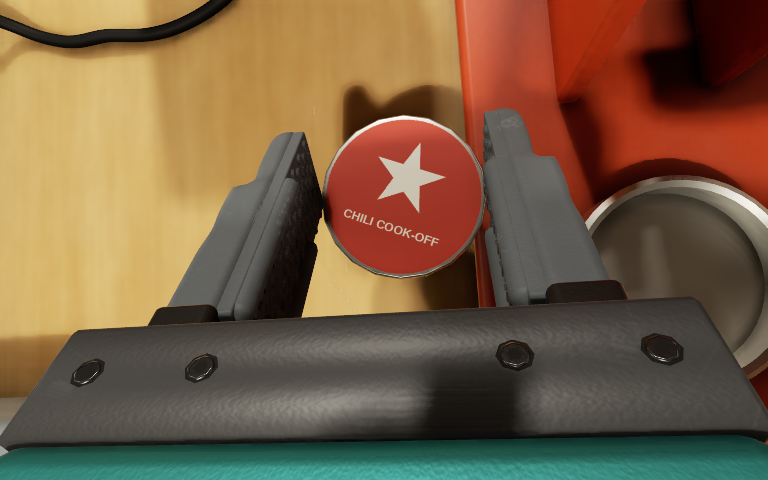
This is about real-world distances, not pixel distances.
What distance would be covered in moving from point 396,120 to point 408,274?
52 millimetres

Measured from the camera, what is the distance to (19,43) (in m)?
0.24

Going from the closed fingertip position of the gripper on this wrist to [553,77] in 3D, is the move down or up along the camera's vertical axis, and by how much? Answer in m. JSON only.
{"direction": "up", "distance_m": 0.038}

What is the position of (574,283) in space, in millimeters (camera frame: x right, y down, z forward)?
(32, 7, 80)

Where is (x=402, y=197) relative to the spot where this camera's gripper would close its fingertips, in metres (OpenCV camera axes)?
(0.002, 0.011, 0.006)

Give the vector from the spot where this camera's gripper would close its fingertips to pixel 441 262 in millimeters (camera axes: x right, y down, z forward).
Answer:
(14, 33, 2)

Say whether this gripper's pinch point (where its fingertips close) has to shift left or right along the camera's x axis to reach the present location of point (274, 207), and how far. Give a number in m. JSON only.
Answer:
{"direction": "left", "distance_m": 0.031}

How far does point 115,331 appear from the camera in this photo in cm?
7.5

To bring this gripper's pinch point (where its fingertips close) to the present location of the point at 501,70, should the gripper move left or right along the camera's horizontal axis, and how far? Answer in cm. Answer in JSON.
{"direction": "right", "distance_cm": 4.2}

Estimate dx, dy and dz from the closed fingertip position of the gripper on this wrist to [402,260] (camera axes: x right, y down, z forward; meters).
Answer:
(0.002, 0.032, 0.004)

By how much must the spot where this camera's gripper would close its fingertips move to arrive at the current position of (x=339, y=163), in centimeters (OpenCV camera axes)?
(-2.0, -0.1, 1.0)

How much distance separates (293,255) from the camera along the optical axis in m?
0.13

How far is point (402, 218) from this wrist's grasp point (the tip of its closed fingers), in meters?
0.02

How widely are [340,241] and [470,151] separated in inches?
2.07

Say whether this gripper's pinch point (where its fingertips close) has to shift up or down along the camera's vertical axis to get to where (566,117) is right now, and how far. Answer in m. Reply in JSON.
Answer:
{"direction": "up", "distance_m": 0.022}

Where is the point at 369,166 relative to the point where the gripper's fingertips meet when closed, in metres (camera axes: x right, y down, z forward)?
(-0.009, 0.001, 0.008)

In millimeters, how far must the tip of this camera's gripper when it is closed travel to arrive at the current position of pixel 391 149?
9

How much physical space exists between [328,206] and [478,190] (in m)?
0.05

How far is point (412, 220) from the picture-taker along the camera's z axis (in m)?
0.16

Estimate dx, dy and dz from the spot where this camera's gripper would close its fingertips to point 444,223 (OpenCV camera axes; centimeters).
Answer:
(1.5, 2.0, 0.3)
